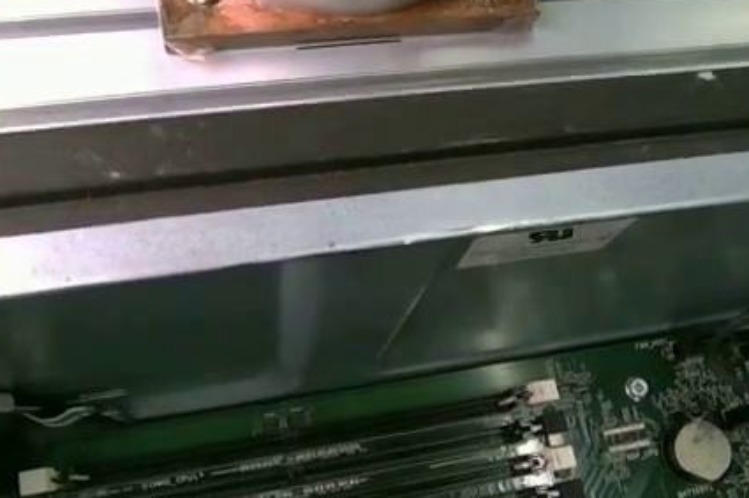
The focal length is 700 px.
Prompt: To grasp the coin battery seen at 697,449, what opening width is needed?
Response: 2.1cm

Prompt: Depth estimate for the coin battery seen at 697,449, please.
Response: 22.7cm

